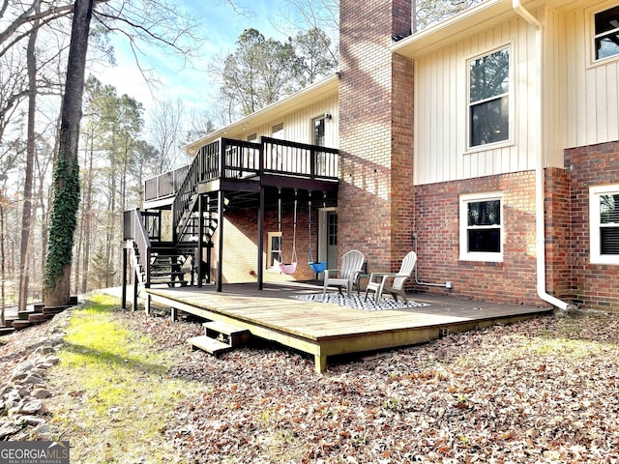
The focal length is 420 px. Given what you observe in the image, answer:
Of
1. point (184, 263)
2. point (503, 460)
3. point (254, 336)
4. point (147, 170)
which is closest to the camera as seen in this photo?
point (503, 460)

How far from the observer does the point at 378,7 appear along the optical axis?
919 centimetres

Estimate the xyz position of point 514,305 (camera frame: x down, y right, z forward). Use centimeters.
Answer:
(122, 338, 688)

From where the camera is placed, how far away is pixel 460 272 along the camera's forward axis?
798 centimetres

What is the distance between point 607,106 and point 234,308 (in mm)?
6461

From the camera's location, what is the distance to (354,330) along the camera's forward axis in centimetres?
468

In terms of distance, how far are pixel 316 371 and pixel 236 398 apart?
91 cm

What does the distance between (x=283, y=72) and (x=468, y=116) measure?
16.3 metres

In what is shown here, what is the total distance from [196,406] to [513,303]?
18.3 feet

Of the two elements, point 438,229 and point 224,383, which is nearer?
point 224,383

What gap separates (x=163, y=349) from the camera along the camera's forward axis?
20.1 ft

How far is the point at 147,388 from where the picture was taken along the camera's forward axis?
14.6 feet

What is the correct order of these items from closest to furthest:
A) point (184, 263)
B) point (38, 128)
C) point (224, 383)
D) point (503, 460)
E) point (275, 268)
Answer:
point (503, 460), point (224, 383), point (184, 263), point (275, 268), point (38, 128)

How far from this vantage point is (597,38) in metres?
6.58

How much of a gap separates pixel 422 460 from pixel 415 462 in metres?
0.05

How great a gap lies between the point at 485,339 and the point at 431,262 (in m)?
3.49

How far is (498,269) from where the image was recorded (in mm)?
7352

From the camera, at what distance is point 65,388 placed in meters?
4.66

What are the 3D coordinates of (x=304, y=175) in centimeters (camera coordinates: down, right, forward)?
(-132, -12, 970)

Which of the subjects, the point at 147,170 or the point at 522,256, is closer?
the point at 522,256

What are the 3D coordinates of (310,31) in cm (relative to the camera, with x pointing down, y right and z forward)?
(-993, 7, 2058)

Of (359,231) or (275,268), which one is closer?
(359,231)

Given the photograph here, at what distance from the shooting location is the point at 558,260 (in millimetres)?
6605
